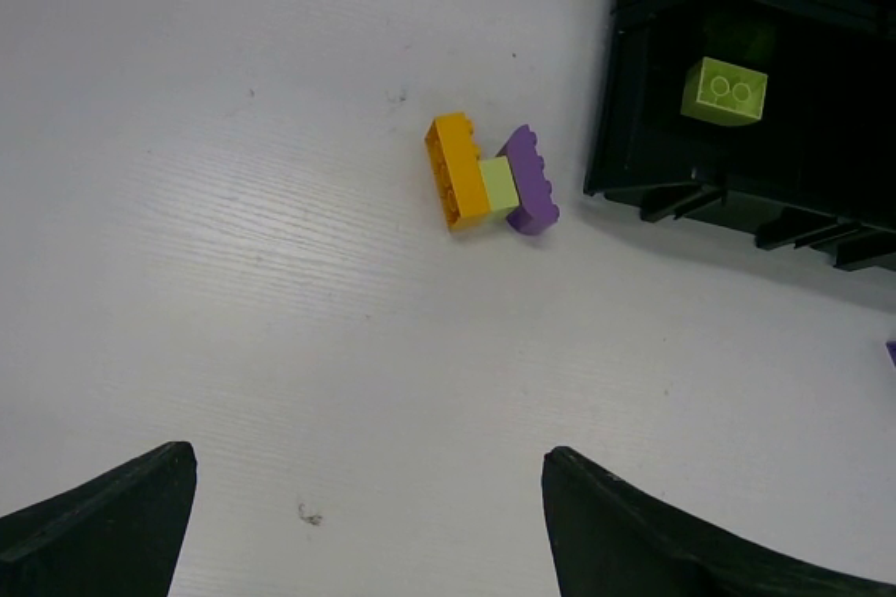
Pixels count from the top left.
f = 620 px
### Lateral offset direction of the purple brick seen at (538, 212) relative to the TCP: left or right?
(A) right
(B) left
(A) right

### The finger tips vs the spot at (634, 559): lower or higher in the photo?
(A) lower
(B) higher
(B) higher

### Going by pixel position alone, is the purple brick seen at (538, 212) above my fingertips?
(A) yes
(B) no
(A) yes

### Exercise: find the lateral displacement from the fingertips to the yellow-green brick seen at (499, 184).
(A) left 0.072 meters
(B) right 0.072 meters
(B) right 0.072 meters

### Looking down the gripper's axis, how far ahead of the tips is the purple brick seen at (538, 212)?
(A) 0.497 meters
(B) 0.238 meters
(B) 0.238 meters

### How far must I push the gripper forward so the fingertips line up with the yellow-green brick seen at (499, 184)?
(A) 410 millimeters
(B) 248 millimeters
(B) 248 millimeters

